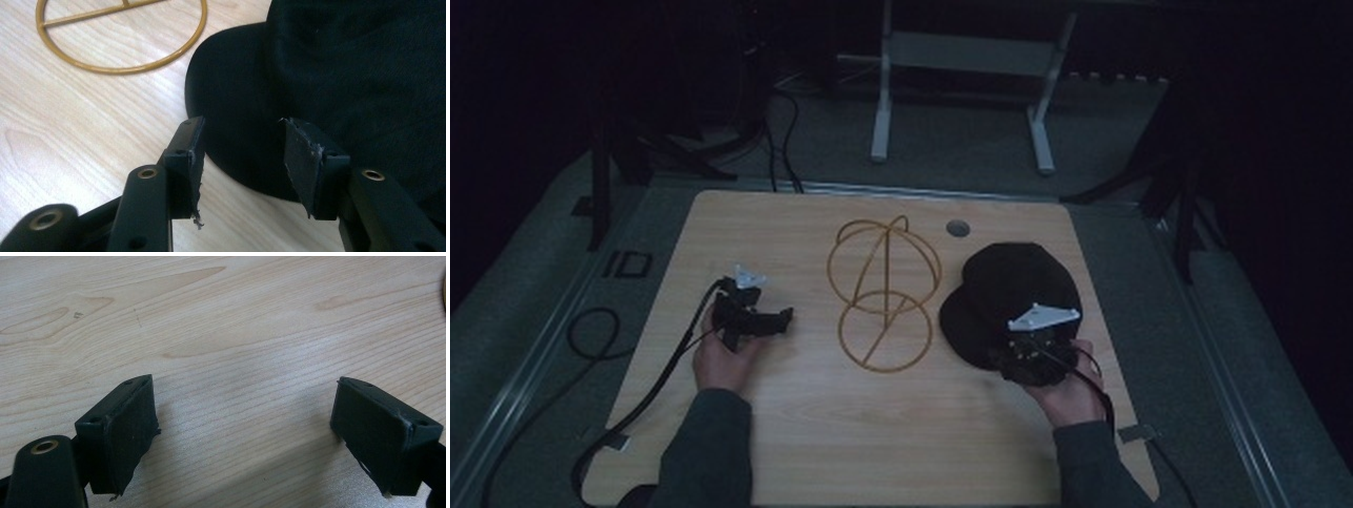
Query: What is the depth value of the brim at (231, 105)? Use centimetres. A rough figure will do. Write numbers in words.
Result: Seventeen centimetres
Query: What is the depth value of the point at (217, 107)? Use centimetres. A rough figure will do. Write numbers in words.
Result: Eighteen centimetres
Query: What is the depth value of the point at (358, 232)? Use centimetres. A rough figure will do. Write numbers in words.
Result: Six centimetres
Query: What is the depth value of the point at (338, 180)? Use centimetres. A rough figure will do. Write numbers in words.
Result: Seven centimetres
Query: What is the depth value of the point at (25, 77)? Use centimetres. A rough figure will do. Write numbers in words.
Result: Nineteen centimetres
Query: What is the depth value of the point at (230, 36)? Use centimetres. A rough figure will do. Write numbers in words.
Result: Twenty centimetres
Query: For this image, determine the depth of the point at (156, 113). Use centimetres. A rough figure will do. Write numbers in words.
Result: Nineteen centimetres
